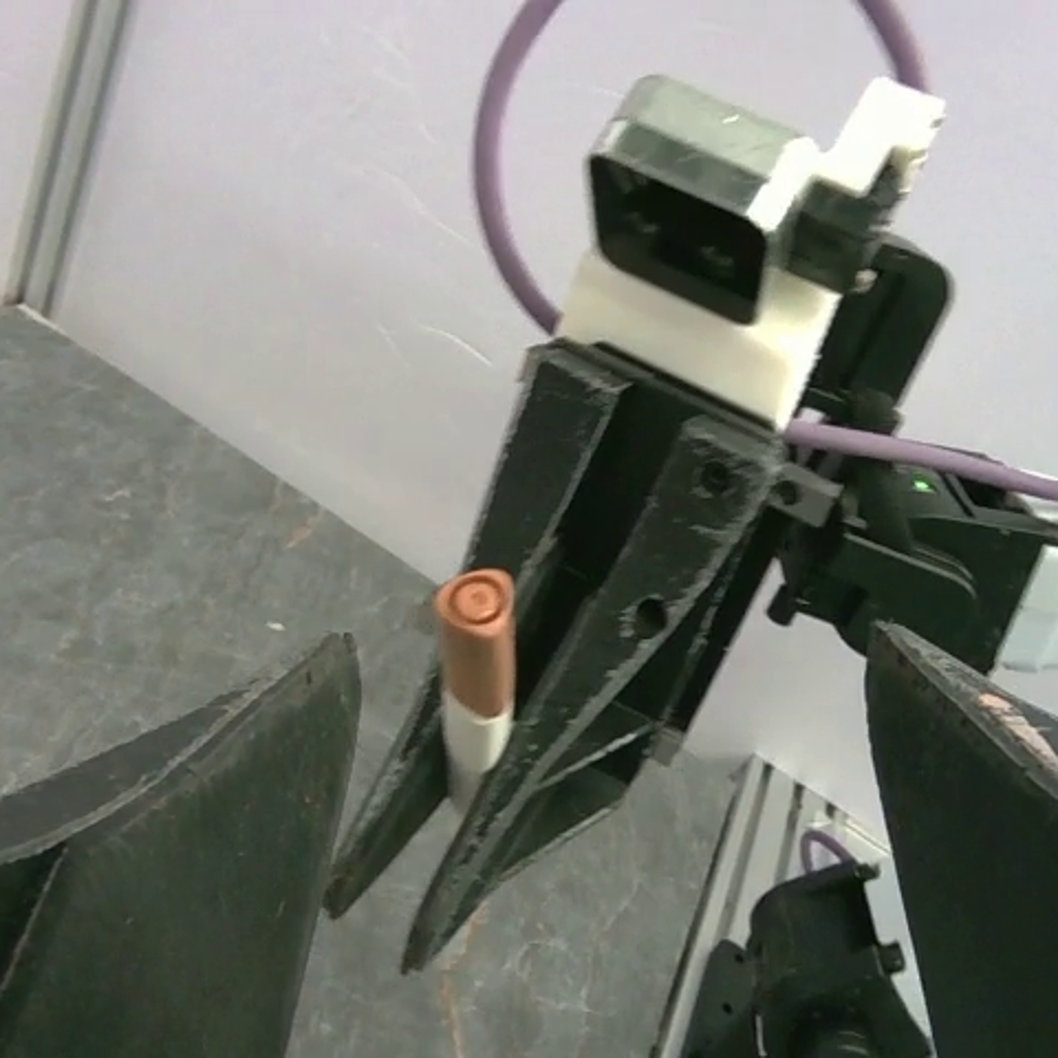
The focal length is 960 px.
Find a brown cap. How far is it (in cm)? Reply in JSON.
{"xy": [474, 600], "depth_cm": 15.5}
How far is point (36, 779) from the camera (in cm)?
45.2
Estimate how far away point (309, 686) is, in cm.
12.6
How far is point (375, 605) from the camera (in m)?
0.69
